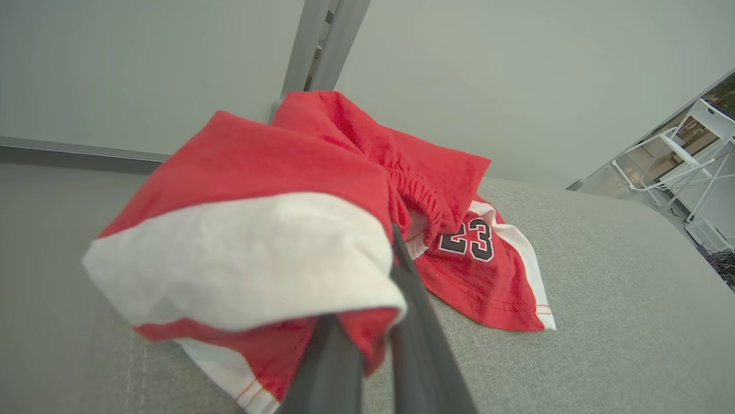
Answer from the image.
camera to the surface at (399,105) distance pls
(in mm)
523
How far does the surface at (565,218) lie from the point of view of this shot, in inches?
13.6
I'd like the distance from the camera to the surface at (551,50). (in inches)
19.7
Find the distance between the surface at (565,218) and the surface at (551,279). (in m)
0.144
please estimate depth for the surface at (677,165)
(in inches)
91.1
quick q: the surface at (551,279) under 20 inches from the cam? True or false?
True
